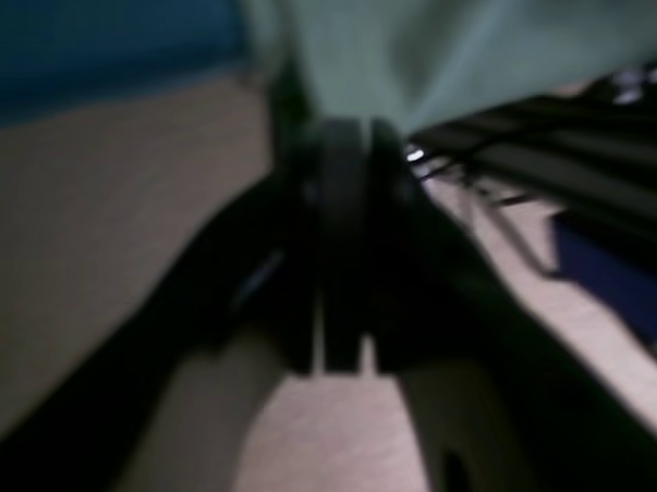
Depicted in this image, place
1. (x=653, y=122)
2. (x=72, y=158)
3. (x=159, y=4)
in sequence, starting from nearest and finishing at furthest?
1. (x=159, y=4)
2. (x=653, y=122)
3. (x=72, y=158)

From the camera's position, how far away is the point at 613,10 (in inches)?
6.48

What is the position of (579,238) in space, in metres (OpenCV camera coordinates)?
(0.150, -0.005, 0.351)

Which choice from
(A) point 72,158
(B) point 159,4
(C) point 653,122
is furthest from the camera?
(A) point 72,158

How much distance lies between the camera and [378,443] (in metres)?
1.10

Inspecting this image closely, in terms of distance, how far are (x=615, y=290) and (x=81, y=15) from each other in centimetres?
29.3

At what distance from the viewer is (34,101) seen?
0.15m

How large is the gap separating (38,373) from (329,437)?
494 millimetres

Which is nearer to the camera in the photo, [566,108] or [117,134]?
[566,108]

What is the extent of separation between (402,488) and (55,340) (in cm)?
67.3

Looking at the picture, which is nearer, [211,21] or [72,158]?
[211,21]

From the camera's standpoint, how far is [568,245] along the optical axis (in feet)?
1.20

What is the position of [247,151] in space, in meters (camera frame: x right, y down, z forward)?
(-0.120, -0.143, 0.888)

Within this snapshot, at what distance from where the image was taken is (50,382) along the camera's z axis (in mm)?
941

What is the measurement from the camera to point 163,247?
0.91 metres

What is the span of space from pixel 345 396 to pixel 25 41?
98.1 cm

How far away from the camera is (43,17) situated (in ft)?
0.46

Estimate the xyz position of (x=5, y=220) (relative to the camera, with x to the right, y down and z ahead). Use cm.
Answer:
(-46.8, -3.8, 87.1)

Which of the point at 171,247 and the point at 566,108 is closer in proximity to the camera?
the point at 566,108

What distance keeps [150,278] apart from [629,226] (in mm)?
741

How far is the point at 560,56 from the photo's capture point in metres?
0.17

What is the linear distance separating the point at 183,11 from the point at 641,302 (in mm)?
266

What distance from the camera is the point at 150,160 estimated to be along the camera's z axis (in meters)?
0.87
